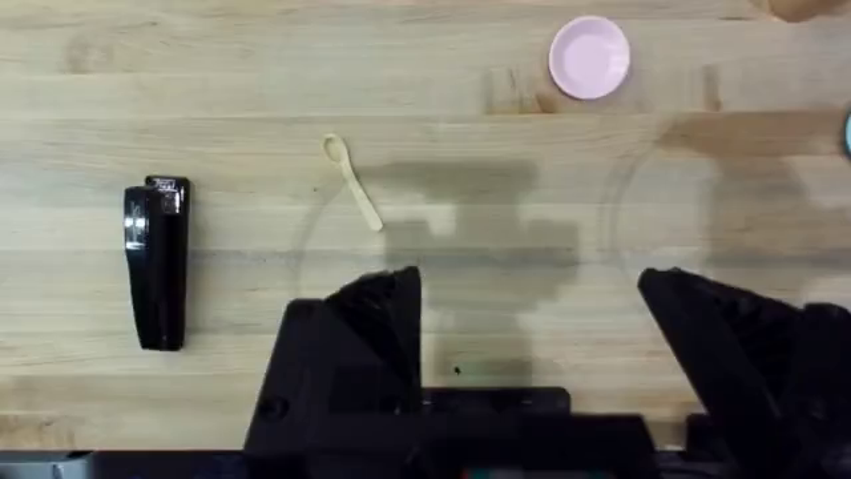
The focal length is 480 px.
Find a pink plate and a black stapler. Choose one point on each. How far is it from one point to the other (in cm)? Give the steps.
Pink plate: at (589, 51), depth: about 48.1 cm
Black stapler: at (157, 200), depth: about 46.4 cm
Offset across the image: about 44.6 cm
Depth offset = 48.1 - 46.4 = 1.7 cm
Distance = sqrt(offset across the image^2 + depth offset^2) = sqrt(44.6^2 + 1.7^2) = 44.6 cm
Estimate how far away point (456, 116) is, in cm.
49.5
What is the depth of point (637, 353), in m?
0.51
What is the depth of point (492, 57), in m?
0.49
